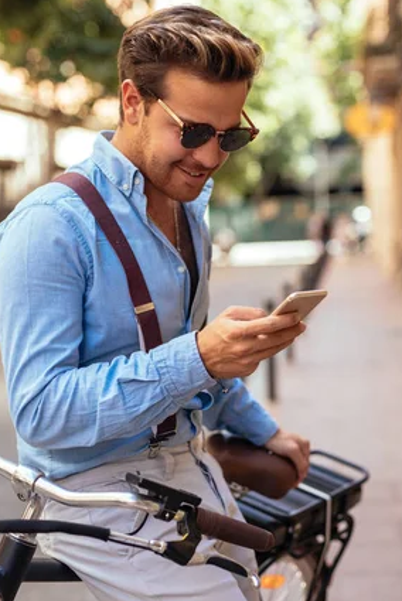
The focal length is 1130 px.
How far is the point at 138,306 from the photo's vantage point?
1.97 metres

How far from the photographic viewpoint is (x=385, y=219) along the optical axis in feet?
102

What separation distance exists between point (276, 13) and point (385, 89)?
16064mm

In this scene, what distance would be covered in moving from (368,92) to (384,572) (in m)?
21.5

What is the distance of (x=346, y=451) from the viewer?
25.3 feet

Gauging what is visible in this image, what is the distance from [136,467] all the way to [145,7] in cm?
1899

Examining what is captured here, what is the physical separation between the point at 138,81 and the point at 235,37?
0.62ft

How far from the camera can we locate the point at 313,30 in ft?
190

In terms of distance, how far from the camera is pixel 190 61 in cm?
194

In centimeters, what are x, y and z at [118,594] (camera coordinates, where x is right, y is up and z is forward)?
(-14, -51, 197)

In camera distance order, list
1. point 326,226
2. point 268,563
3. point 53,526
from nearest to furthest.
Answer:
1. point 53,526
2. point 268,563
3. point 326,226

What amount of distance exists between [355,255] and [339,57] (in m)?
8.26

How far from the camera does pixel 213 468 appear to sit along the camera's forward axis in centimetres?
227

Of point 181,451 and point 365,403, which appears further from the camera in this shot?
point 365,403

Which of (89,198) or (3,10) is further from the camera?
(3,10)

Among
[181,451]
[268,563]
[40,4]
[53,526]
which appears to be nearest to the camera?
[53,526]

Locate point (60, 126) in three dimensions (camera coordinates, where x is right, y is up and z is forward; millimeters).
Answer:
(-2643, 3267, 21241)

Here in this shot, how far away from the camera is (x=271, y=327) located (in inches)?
71.3

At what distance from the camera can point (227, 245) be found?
38.6 m

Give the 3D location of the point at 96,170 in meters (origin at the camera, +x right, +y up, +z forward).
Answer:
(-0.19, 0.24, 2.09)

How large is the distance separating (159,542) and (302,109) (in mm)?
42702

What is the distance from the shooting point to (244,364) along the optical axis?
6.05ft

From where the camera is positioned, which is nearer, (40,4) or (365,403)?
(365,403)
